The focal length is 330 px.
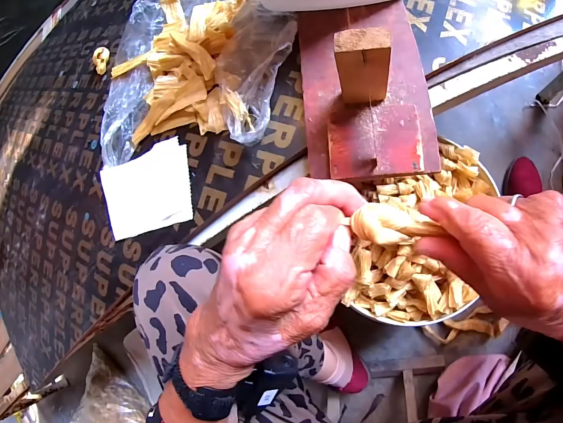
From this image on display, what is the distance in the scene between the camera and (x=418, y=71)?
0.275 meters

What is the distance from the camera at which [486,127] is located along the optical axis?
0.603m

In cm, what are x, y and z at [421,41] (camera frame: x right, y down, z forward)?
(13.5, -18.5, 28.7)

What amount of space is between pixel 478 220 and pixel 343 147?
0.542ft

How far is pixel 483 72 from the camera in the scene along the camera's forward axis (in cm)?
28.0

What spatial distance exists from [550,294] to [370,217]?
0.095m

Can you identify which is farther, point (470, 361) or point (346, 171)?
point (470, 361)

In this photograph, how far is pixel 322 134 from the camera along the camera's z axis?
293 mm

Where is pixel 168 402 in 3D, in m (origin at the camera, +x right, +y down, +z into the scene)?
(-0.101, 0.148, 0.220)

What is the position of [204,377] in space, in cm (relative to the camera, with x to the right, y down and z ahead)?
(-5.5, 10.5, 19.0)

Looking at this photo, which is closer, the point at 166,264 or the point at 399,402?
the point at 166,264

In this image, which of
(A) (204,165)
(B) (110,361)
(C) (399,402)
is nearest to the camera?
(A) (204,165)

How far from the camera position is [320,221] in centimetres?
15.0

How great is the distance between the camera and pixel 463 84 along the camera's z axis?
28.4cm

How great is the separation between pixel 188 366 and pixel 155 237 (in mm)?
189

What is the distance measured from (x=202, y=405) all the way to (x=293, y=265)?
0.137 meters

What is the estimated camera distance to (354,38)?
7.77 inches

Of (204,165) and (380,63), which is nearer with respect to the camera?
(380,63)

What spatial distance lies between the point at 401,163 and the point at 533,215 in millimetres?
151

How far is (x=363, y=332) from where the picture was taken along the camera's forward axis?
0.625m

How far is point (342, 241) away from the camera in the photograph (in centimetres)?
16.7

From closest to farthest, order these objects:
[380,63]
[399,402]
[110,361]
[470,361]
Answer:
[380,63]
[470,361]
[399,402]
[110,361]

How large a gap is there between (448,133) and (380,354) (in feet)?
1.687
